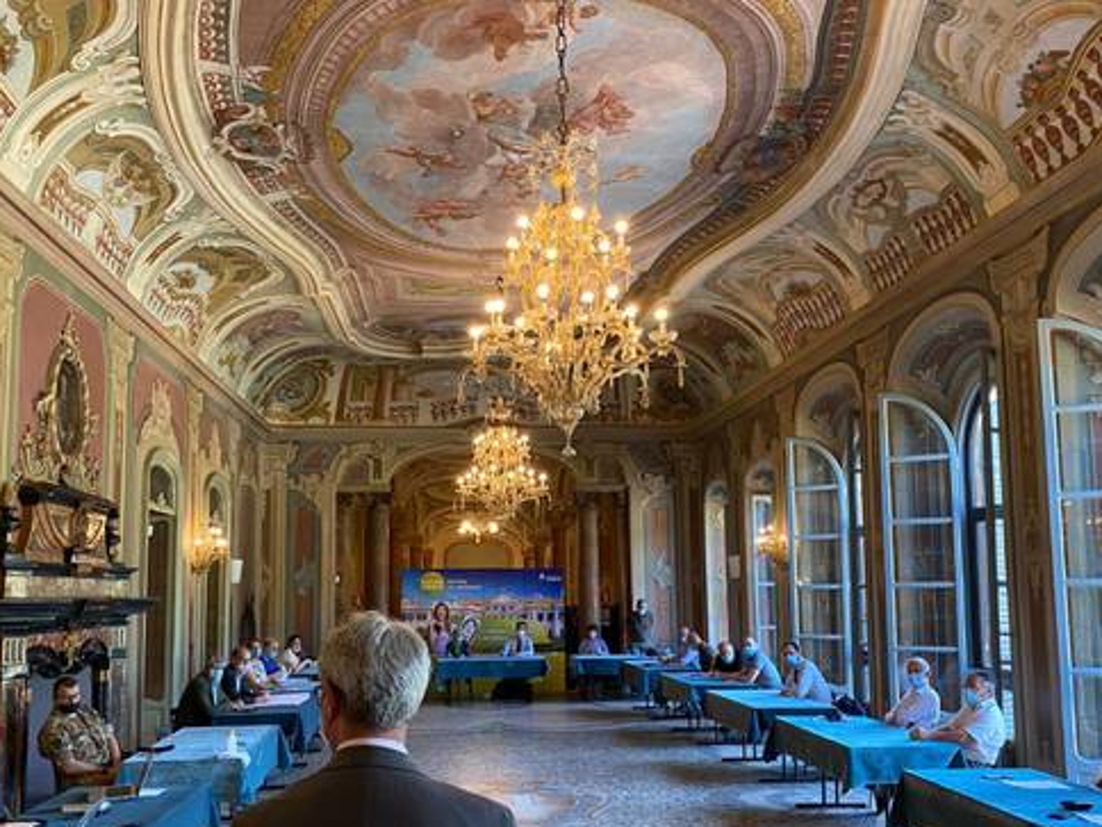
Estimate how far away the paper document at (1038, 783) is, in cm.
557.6
